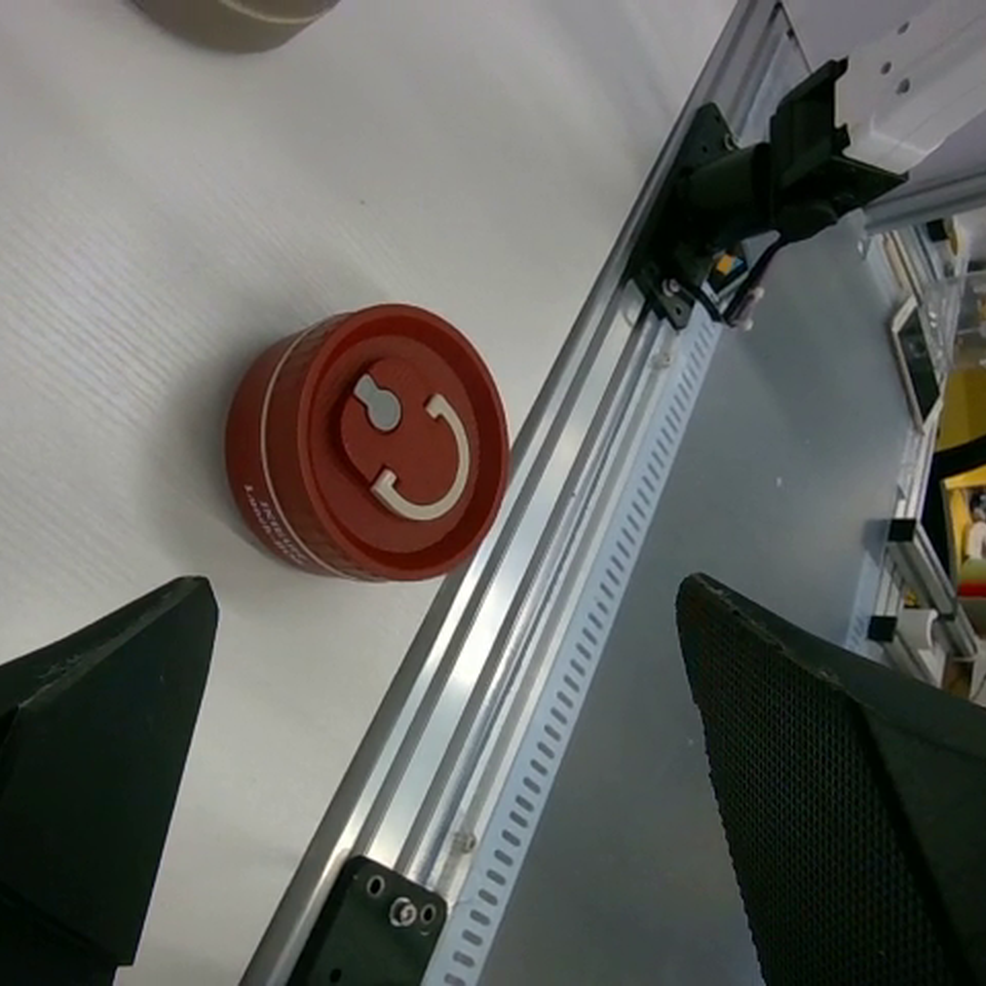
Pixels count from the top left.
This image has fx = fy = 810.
[request] Looking at this frame, how far are the fingertips from the white curled handle?
A) 11.9 cm B) 7.0 cm C) 20.2 cm D) 34.4 cm
[reply] C
